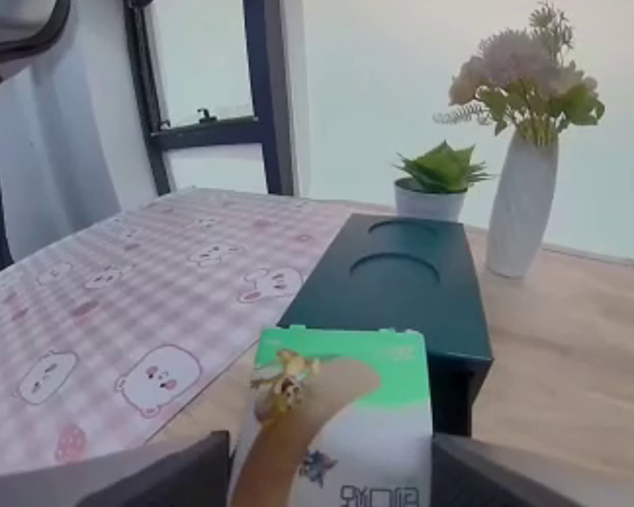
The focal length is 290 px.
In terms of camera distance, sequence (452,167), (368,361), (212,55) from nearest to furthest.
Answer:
1. (368,361)
2. (452,167)
3. (212,55)

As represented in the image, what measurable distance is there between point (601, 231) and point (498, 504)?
3.378 ft

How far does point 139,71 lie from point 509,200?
6.086 ft

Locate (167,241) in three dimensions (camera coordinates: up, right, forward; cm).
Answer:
(2.8, -29.5, 55.4)

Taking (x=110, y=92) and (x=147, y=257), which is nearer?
(x=147, y=257)

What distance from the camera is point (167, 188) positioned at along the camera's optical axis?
170.9 centimetres

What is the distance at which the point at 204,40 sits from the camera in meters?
1.15

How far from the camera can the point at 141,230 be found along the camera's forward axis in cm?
63.8

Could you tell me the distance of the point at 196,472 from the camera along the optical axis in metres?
0.06

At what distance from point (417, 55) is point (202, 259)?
84.2cm

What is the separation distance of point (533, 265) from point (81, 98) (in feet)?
6.72

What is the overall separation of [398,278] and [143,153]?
1799 mm

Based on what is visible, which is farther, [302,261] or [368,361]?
[302,261]

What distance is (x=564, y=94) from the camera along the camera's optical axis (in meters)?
0.23

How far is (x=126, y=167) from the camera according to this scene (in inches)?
58.91

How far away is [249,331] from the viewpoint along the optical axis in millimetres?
303

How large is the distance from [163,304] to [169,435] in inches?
7.89

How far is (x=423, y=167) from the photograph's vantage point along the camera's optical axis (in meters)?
0.37

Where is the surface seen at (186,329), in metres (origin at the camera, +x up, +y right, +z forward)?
(-0.084, -0.148, 0.313)

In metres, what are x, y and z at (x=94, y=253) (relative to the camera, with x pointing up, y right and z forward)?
(0.011, -0.467, 0.546)

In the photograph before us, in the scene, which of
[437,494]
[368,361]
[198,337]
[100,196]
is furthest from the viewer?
[100,196]

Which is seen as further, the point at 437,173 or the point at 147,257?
the point at 147,257

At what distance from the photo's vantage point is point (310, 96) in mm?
1059
